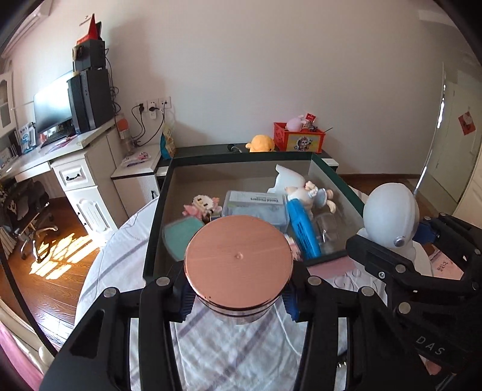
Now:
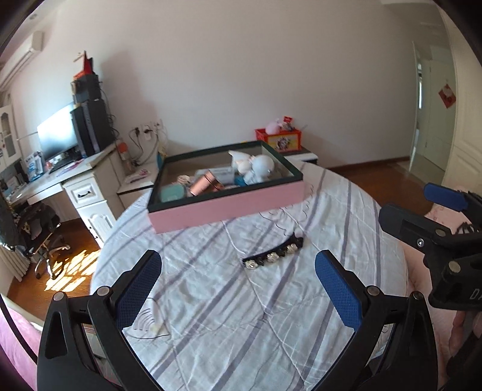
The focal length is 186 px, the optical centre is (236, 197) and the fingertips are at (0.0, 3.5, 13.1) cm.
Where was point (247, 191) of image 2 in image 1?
[321, 263]
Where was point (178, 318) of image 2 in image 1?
out of view
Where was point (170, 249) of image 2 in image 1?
[189, 344]
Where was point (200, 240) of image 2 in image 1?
[237, 333]
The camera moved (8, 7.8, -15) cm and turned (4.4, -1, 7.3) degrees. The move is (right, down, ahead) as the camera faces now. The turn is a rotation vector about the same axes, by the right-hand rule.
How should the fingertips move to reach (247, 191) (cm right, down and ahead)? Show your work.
Match in image 1: (321, 263)
Lens distortion: too large to triangulate
Depth ≈ 30.9 cm
Right of the camera = (x - centre x) × depth / focal length = (247 - 236) × 30.9 / 186 = 1.8 cm
Down from the camera = (y - centre y) × depth / focal length = (191 - 197) × 30.9 / 186 = -1.0 cm
From the fingertips = (right, down, depth) - fingertips = (1.8, -1.0, 30.9) - (0.0, 3.5, 13.1) = (1.8, -4.5, 17.8) cm
Between the fingers? no
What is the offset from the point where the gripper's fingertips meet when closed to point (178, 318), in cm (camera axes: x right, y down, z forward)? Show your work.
Match in image 1: out of view, so can't triangulate
Depth ≈ 17.7 cm
Right of the camera ≈ -6.8 cm
Down from the camera ≈ 14.2 cm
From the fingertips = (right, down, depth) - fingertips = (-6.8, 14.2, 17.7) - (0.0, 3.5, 13.1) = (-6.8, 10.7, 4.6) cm
Between the fingers? no
